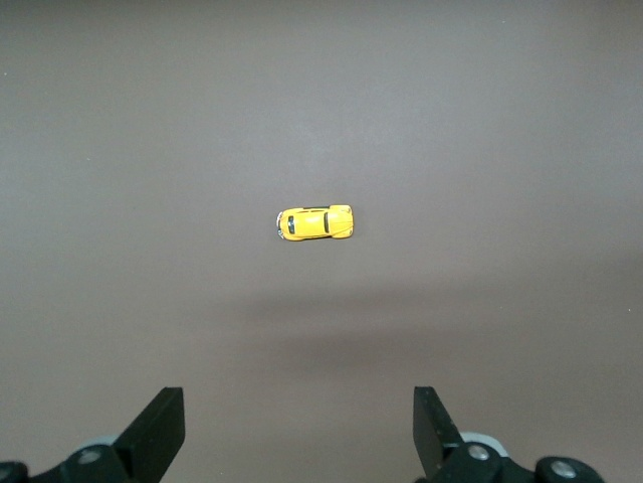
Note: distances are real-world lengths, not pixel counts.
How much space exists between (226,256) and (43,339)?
33.0cm

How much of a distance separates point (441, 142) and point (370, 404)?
0.411 metres

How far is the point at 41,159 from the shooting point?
0.585m

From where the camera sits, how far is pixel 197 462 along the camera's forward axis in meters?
0.629

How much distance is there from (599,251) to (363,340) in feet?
1.226

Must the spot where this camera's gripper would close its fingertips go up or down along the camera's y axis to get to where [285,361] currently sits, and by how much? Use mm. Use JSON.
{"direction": "down", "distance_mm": 118}

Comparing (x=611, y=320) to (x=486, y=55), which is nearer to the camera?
(x=486, y=55)

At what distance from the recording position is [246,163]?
575 millimetres

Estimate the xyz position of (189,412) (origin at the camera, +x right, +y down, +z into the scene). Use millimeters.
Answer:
(-217, 266, 620)

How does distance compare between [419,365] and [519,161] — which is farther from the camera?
[419,365]

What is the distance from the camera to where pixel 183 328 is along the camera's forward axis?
0.606 meters

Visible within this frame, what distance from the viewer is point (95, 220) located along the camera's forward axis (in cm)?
59.3

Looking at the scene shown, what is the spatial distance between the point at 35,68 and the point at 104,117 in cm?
12.2

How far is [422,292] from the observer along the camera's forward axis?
0.586m

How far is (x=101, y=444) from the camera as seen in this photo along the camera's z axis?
10.9 cm

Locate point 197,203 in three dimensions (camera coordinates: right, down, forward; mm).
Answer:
(-191, -63, 584)

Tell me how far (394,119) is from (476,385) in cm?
42.2

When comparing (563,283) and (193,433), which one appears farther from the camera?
(193,433)

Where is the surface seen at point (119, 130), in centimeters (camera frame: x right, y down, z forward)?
(-30.6, -17.2, 57.6)

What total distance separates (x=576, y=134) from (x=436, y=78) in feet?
0.707

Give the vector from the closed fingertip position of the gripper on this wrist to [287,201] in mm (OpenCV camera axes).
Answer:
(-44, -128, 415)

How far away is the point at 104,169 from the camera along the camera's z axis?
0.583 meters

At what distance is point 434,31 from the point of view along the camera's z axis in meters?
0.544

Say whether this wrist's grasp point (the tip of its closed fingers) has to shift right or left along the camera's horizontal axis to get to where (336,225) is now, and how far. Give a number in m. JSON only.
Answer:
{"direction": "right", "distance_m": 0.026}

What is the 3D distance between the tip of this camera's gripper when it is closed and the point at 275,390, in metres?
0.482
